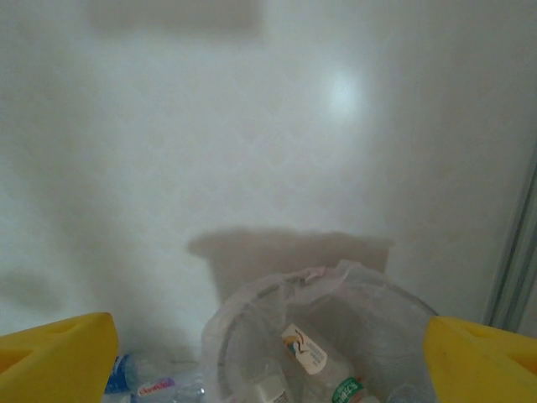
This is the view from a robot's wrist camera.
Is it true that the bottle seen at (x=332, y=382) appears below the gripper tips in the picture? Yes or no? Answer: yes
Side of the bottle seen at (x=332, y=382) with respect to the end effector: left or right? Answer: right
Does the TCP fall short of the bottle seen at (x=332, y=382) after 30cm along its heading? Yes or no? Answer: no
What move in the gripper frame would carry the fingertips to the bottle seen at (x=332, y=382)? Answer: right 7.3cm, down 28.1cm, forward 19.6cm
